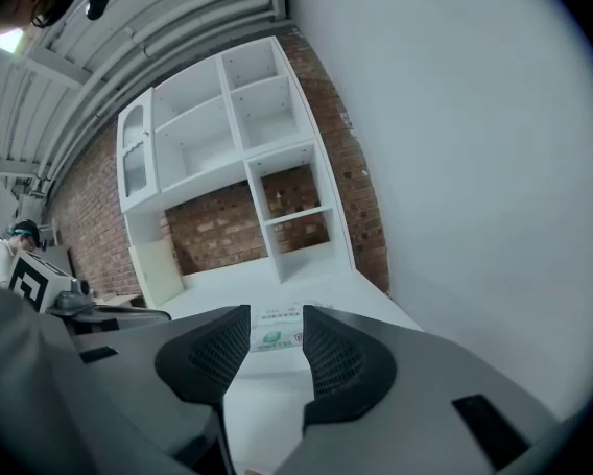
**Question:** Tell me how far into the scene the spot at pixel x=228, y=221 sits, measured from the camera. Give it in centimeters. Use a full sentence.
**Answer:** The spot at pixel x=228, y=221 appears at a camera distance of 84.4 cm.

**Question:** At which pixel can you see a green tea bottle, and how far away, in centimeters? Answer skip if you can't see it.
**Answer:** skip

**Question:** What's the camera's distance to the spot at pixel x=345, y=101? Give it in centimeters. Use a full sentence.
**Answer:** In this image, the depth of the spot at pixel x=345, y=101 is roughly 73.1 cm.

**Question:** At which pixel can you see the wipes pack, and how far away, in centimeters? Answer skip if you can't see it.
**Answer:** x=277, y=336, 27.1 cm

